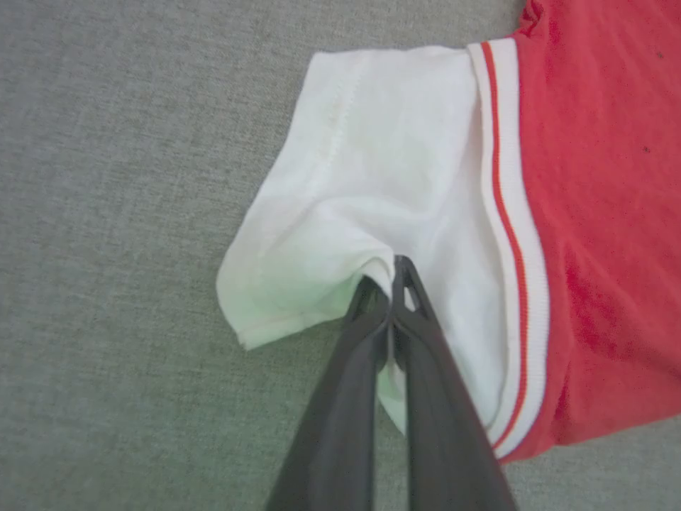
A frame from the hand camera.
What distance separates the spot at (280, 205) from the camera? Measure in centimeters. About 12.6 cm.
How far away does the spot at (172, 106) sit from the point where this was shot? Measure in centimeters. About 12.6 cm.
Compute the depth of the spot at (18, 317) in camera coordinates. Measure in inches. About 4.4 in.
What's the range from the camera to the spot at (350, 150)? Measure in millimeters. About 139 mm.
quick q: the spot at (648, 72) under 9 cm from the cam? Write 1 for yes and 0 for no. 0
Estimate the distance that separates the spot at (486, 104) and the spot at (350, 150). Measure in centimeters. About 6.4 cm.
